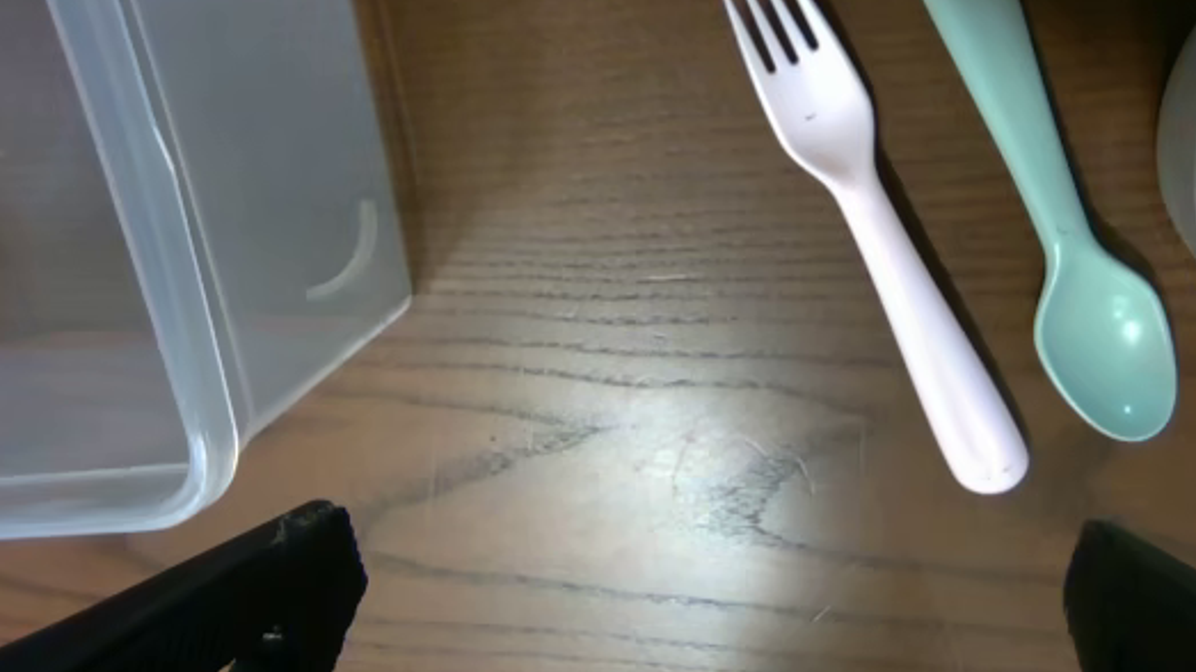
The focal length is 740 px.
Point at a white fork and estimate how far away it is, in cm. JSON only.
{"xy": [812, 94], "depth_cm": 19.2}
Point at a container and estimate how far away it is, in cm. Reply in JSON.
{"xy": [193, 273], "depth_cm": 13.1}
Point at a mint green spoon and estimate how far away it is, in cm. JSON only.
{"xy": [1103, 334], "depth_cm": 19.8}
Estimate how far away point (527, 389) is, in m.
0.234
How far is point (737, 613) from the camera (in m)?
0.250
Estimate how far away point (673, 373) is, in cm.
22.7
